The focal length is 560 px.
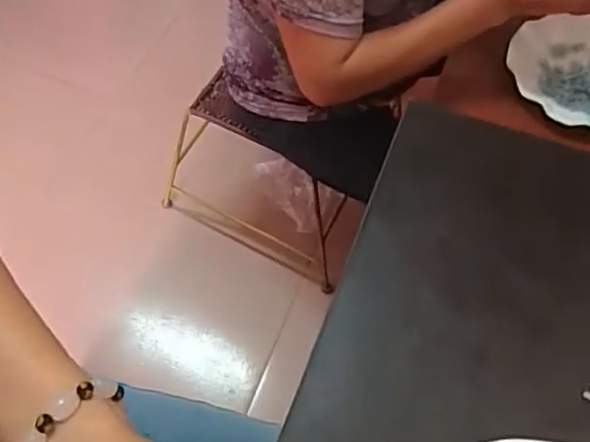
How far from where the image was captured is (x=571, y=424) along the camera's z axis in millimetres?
332

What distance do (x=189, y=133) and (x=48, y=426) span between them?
2.894 ft

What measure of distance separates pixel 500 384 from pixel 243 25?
57.1 centimetres

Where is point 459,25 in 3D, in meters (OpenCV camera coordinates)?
(0.175, -0.213, 0.604)

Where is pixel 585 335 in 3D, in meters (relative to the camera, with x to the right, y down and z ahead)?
(0.164, 0.063, 0.355)

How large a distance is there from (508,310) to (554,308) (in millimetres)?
28

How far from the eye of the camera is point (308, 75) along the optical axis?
646 millimetres

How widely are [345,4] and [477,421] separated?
0.42 metres

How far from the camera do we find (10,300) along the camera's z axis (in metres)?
0.31

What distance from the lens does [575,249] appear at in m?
0.38

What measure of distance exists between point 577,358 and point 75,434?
0.27m

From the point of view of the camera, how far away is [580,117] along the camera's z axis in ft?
2.19

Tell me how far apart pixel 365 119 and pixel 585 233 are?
45.5 cm

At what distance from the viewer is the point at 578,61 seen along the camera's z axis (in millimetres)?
712

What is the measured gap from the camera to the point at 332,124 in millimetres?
822

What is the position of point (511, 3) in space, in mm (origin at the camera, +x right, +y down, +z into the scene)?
(227, -233, 600)

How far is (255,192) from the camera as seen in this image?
3.949 ft

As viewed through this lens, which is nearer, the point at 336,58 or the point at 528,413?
the point at 528,413

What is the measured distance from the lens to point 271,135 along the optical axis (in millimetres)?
852

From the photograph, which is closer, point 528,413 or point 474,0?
point 528,413
